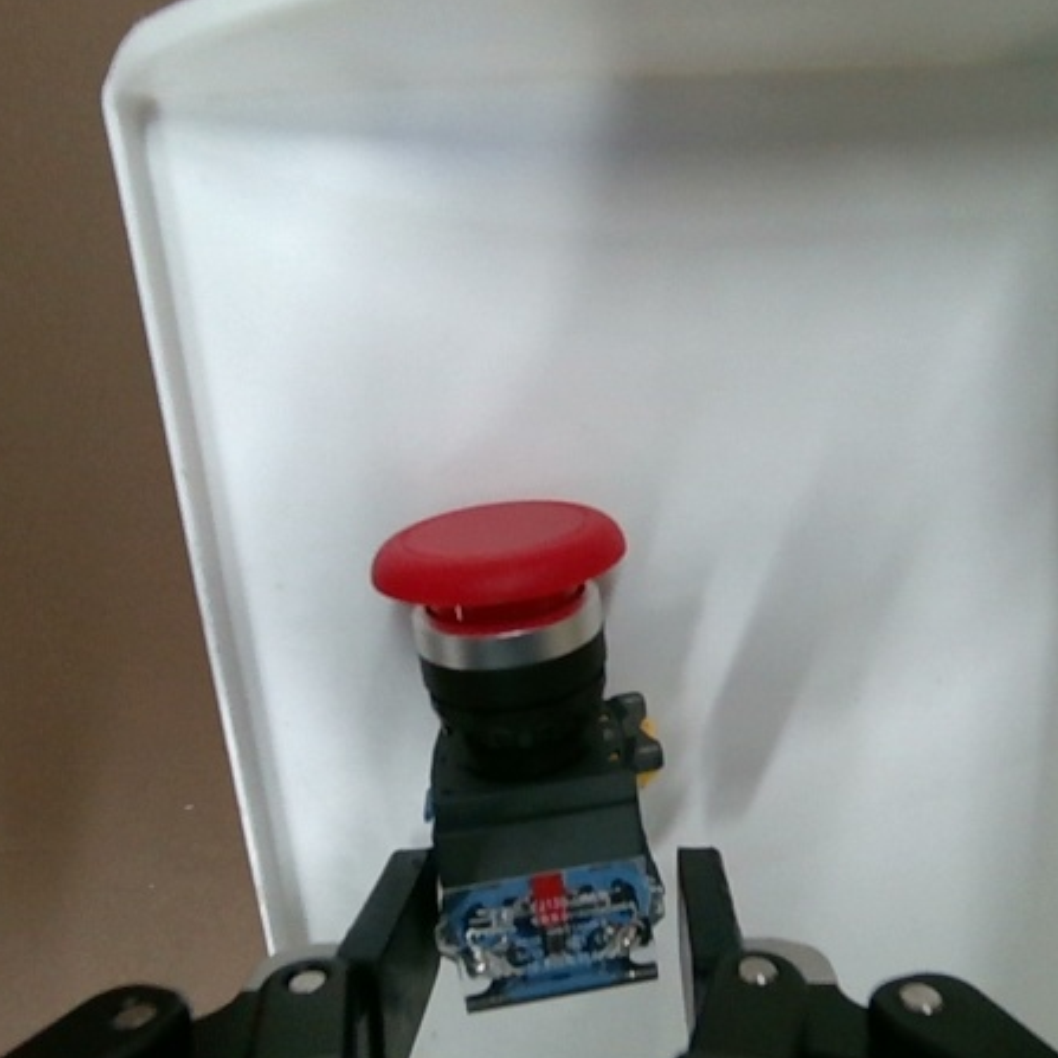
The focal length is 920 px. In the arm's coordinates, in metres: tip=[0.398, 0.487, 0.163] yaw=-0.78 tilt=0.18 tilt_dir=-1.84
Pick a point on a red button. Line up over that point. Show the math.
Red button: pixel (486, 564)
Going straight down, the gripper lands at: (555, 895)
Offset right in the picture ≈ -0.009 m
Offset up in the picture ≈ 0.064 m
Picture right, in the arm's axes = (cos(yaw), sin(yaw)) = (cos(-0.78), sin(-0.78)) = (0.711, -0.703)
Picture up, in the arm's axes = (-sin(yaw), cos(yaw)) = (0.703, 0.711)
Move = offset right × picture right + offset up × picture up = -0.009 × (0.711, -0.703) + 0.064 × (0.703, 0.711) = (0.039, 0.052) m
Target = tip + move = (0.398, 0.487) + (0.039, 0.052) = (0.437, 0.539) m
Distance to move = √(0.039² + 0.052²) = 0.065 m
Lined up to begin with (within 0.02 m)? 0.065 ≥ 0.02, so no
